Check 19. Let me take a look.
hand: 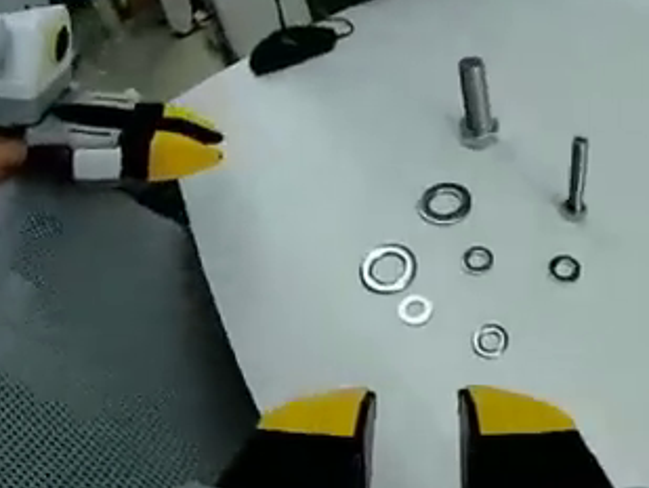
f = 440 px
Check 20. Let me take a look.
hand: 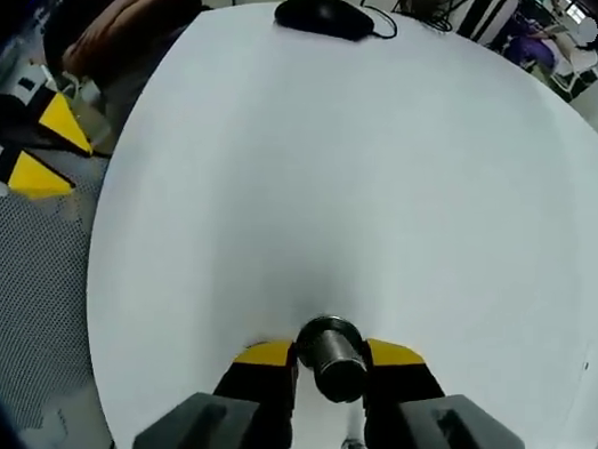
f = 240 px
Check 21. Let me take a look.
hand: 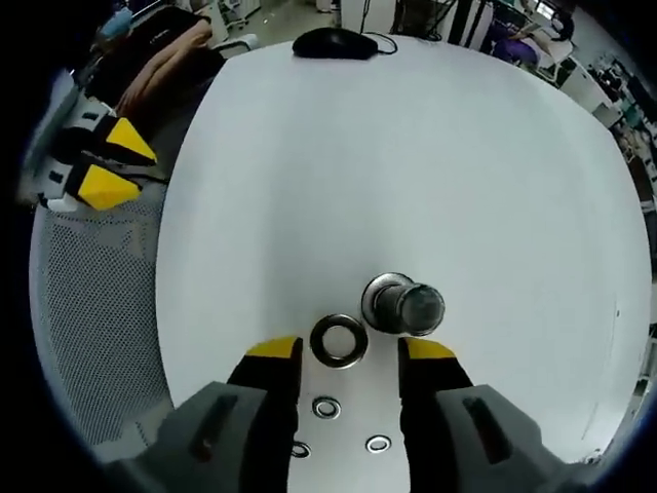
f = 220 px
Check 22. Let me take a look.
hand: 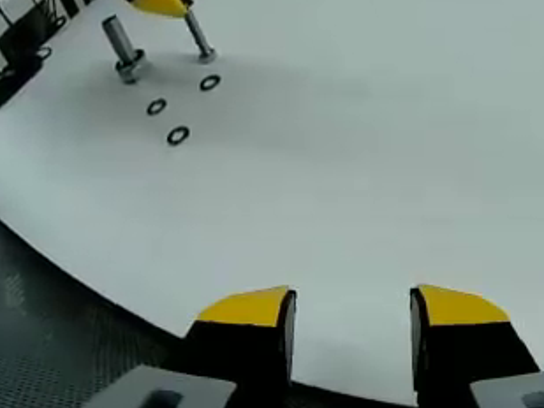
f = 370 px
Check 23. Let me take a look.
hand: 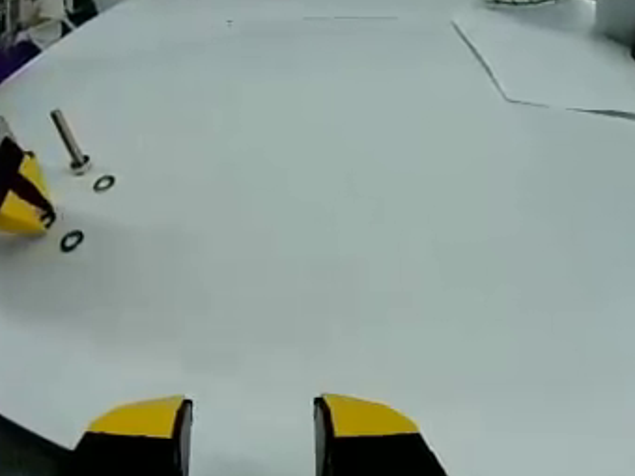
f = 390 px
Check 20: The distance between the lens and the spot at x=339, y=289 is 139 mm.
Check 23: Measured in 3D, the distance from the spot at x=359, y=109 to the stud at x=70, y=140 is 247 mm.
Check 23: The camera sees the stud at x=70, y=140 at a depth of 274 mm.
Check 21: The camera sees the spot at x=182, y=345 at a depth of 128 mm.
